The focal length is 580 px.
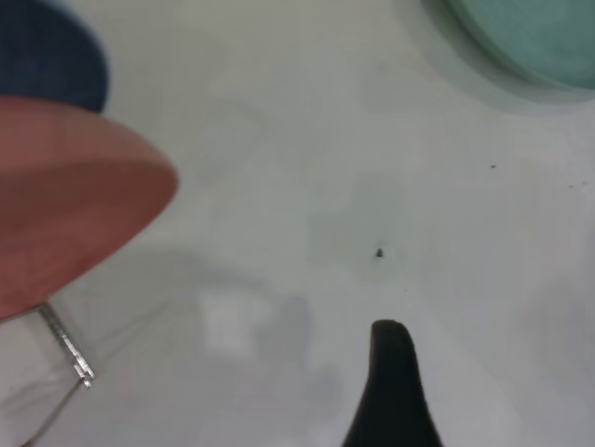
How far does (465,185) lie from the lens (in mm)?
334

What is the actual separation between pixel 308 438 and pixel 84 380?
11.1cm

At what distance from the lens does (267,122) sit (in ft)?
0.987

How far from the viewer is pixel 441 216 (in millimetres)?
327

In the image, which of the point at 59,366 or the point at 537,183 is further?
the point at 537,183

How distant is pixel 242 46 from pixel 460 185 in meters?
0.143

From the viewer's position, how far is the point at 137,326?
272 mm

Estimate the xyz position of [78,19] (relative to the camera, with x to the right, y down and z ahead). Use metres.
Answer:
(-0.102, -0.095, 0.276)

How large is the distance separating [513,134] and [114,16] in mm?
229

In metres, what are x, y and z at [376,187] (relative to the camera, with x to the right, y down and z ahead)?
(0.044, -0.019, 0.317)

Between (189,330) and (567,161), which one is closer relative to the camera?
(189,330)

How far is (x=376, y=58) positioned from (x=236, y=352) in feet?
0.580

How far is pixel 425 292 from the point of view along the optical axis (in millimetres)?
320

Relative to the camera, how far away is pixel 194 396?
0.910 feet

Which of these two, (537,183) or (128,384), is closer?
(128,384)

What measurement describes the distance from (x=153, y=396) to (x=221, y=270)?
0.217 ft

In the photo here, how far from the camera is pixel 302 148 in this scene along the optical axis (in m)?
0.306

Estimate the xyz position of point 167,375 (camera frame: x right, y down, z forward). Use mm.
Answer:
(-61, 72, 274)

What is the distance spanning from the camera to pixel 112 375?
26.7cm

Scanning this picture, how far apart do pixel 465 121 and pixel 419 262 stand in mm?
88

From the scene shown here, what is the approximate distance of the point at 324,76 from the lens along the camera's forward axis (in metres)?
0.313
